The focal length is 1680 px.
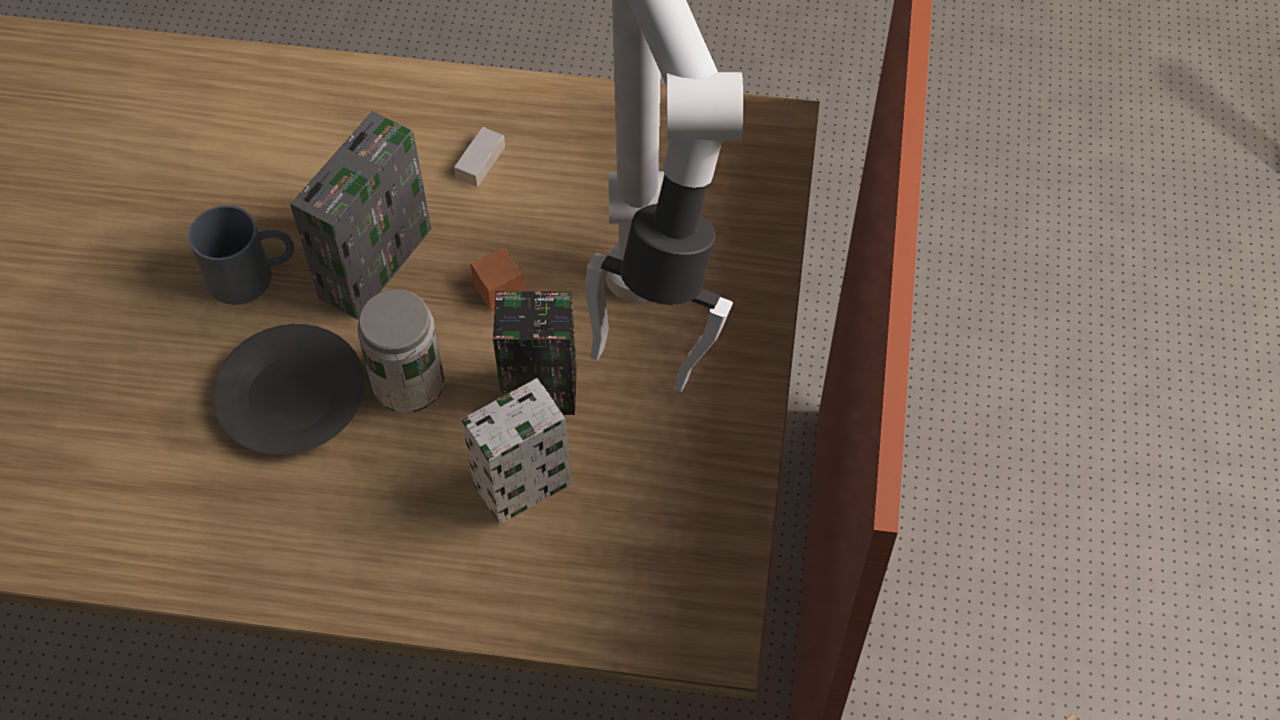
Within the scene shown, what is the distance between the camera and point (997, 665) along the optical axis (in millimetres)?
2684

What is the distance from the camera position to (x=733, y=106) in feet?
4.744

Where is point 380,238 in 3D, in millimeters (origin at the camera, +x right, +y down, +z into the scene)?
(-307, -144, 1987)

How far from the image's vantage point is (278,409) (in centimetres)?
196.5

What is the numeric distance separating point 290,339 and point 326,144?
30.4 centimetres

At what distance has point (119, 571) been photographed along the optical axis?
1864mm

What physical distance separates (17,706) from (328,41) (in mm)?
1425

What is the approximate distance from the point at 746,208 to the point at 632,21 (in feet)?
1.985

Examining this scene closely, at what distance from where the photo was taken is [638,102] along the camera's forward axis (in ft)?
5.505

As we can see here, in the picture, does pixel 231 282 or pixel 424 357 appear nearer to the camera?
pixel 424 357

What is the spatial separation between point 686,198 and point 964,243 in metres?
1.689

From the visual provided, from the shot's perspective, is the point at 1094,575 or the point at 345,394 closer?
the point at 345,394

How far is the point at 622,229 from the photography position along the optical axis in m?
1.952

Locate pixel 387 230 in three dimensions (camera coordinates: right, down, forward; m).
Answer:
(-0.299, -0.153, 1.994)

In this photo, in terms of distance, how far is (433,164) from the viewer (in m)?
2.155

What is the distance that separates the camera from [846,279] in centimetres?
244.7

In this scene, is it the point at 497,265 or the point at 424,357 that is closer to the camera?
the point at 424,357
